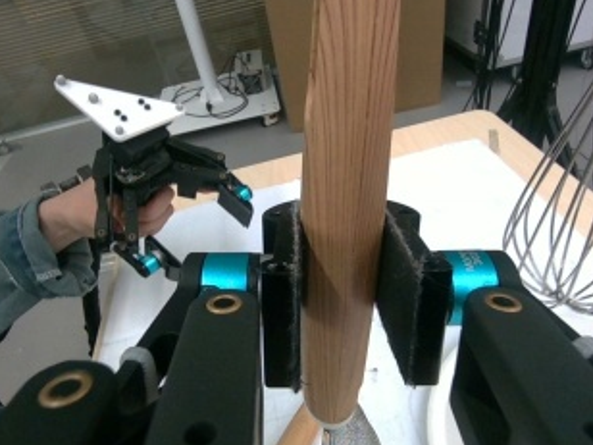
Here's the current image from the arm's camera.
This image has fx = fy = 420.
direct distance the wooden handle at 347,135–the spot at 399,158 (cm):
52.6
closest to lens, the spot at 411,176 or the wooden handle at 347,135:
wooden handle at 347,135
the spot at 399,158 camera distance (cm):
58.4
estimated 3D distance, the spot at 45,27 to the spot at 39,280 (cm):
242.5
